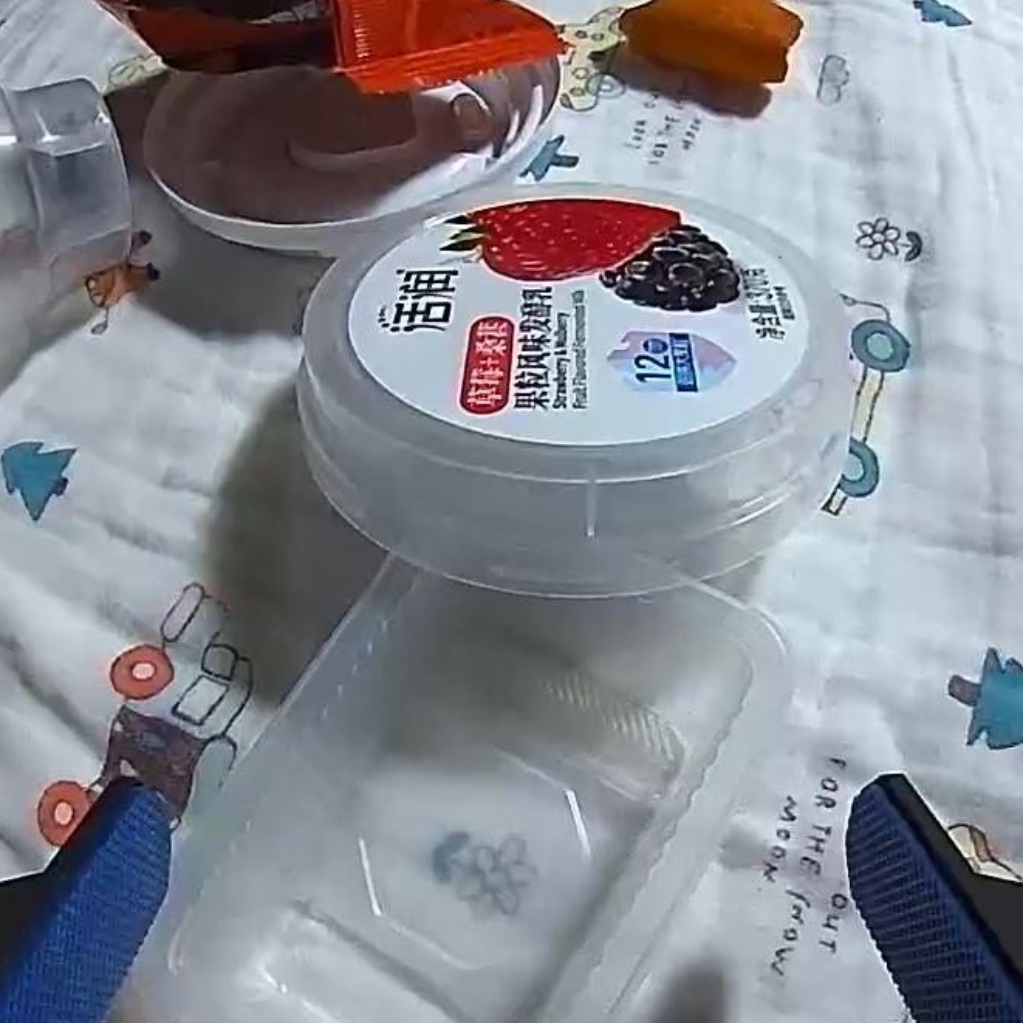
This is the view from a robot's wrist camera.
1. Which one is closer to the lens, the orange snack wrapper seen at <361, 5> or the round yogurt tub seen at <567, 390>, in this image? Tell me briefly.
The round yogurt tub is nearer.
2. How much jaw opening does the round yogurt tub seen at <567, 390> require (centimeters)? Tell me briefly.
8.3 cm
